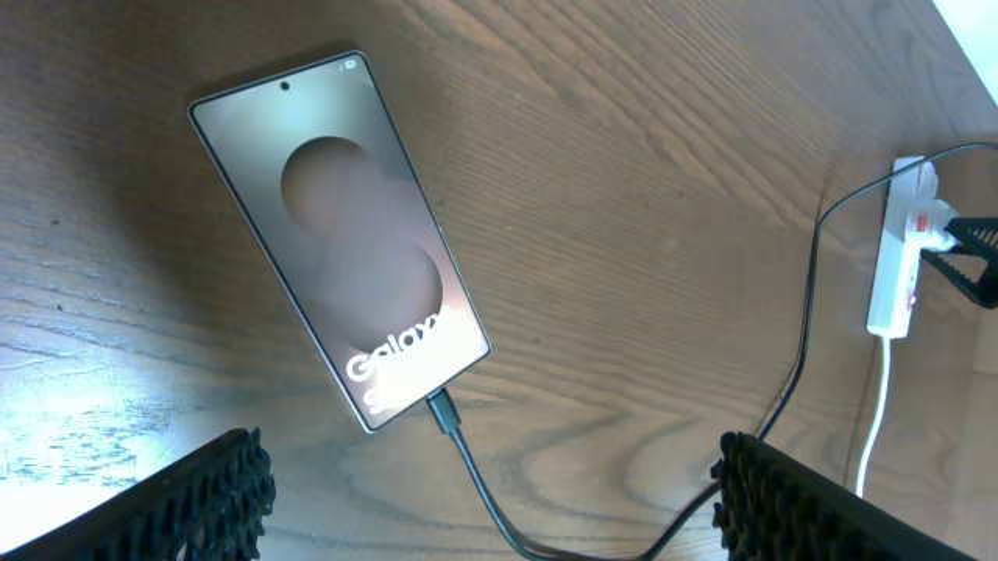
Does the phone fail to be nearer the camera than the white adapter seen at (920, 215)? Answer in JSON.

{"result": "no"}

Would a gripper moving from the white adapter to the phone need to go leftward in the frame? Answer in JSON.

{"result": "yes"}

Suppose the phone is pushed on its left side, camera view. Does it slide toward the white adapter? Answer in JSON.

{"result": "yes"}

